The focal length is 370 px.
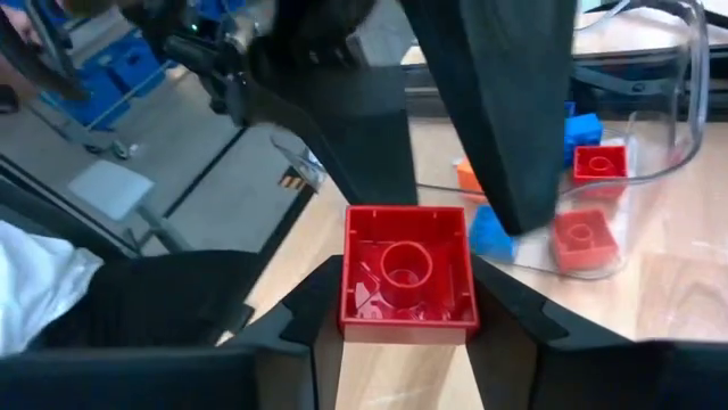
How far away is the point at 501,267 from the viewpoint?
26.5 centimetres

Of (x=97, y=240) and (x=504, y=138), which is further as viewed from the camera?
(x=97, y=240)

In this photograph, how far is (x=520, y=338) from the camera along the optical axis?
0.067 meters

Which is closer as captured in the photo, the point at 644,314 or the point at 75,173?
the point at 644,314

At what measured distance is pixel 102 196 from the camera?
2.262 feet

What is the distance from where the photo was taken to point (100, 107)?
2540 millimetres

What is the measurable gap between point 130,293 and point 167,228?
0.255 metres

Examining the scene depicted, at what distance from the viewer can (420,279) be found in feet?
0.317

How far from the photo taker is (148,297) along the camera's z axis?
62.1cm

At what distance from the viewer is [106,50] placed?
2611mm

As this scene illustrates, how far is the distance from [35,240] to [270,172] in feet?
4.004

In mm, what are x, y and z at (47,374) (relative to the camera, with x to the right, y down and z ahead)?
(-32, 17, 37)

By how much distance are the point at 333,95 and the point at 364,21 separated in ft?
0.088

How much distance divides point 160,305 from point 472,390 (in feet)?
1.808

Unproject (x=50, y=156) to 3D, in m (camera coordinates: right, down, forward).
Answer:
(-2.243, -0.363, 2.608)

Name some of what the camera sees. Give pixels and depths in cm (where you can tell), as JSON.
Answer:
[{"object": "clear bin", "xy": [638, 171]}, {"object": "red cube", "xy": [407, 273], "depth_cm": 9.7}]

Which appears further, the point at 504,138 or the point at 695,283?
the point at 695,283

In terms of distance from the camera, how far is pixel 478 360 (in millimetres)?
87
